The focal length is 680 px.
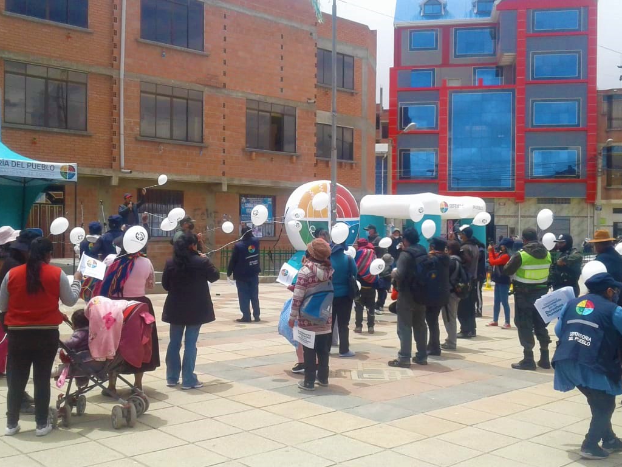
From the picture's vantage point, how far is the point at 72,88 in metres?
22.3

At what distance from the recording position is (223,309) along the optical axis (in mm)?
15051

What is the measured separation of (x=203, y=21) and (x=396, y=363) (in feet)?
64.1

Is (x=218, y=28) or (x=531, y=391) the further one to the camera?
(x=218, y=28)

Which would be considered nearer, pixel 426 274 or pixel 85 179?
pixel 426 274

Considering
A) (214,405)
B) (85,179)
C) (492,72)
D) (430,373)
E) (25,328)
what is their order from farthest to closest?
(492,72) > (85,179) > (430,373) > (214,405) > (25,328)

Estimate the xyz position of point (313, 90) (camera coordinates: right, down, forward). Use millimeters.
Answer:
(119, -6015, 28807)

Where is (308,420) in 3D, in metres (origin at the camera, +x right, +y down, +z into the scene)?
(-0.02, 1.81, 6.64)

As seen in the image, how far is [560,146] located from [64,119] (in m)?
33.7

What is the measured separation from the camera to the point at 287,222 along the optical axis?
13.4m

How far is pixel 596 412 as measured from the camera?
563 centimetres

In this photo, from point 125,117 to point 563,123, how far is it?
31944mm

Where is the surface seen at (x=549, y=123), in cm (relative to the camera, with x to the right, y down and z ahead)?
(1598, -739, 4543)

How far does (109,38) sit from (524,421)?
20.3 m

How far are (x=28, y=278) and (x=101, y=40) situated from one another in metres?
18.7

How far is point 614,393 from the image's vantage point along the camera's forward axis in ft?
18.0

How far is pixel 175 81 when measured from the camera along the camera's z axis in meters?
24.6

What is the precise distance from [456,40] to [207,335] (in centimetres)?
4445

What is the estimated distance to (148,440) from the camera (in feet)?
19.6

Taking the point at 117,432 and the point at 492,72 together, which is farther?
the point at 492,72

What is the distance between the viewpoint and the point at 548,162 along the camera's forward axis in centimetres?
4552

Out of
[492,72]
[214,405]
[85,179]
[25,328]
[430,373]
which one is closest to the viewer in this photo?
[25,328]

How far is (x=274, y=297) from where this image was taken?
18.1m
